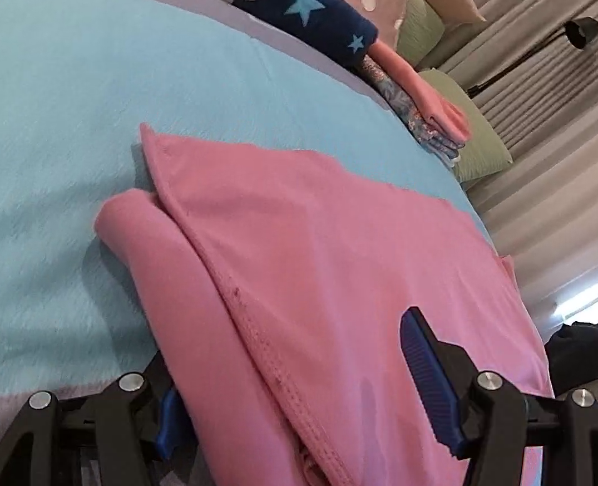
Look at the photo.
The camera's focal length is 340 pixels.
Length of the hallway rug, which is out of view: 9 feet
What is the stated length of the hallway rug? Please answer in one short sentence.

The stated length of the hallway rug is 9 feet.

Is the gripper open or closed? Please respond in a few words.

It is open.

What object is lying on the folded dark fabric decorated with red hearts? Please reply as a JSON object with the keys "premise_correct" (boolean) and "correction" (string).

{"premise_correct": false, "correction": "The folded dark fabric is decorated with blue stars, not red hearts."}

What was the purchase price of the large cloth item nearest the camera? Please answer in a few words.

The photo cannot show that.

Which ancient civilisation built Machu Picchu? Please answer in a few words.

The Inca civilisation.

How far would I have to move to get from the pink garment at (317, 255) to point (324, 94) in a straight line? In cm, please. Roughly is fine.

about 20 cm

